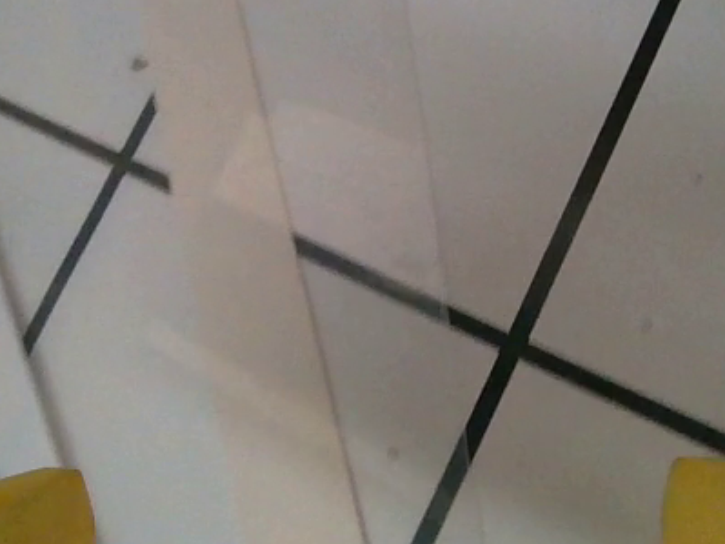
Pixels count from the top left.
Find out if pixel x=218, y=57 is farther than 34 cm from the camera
No.

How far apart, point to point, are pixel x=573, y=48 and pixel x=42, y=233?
12.8 cm.

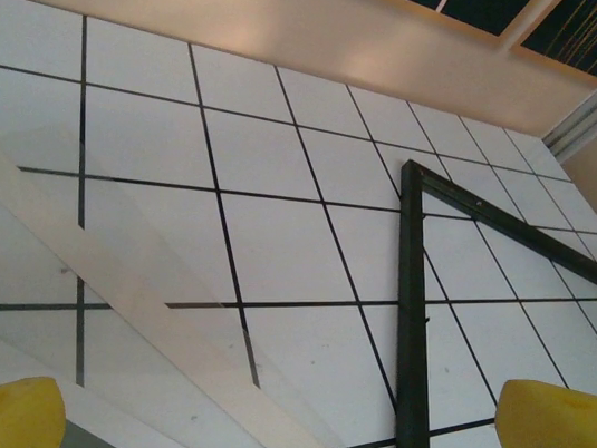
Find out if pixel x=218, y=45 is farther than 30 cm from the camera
Yes.

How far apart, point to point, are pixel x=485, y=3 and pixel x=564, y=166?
37.6 cm.

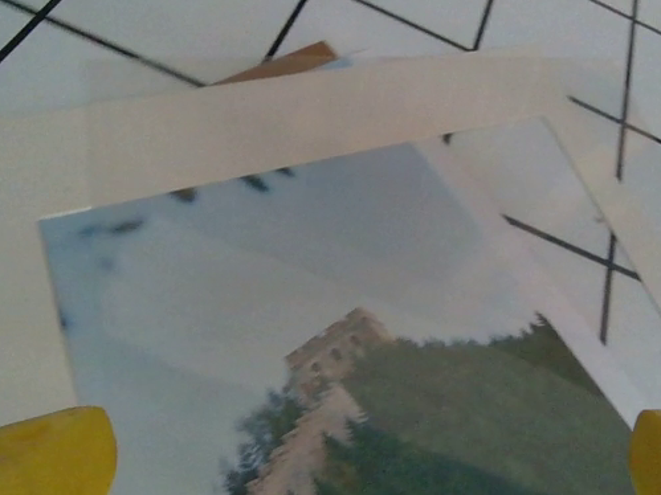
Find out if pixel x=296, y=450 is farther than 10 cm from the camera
Yes.

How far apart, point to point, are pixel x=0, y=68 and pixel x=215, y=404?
17.2 cm.

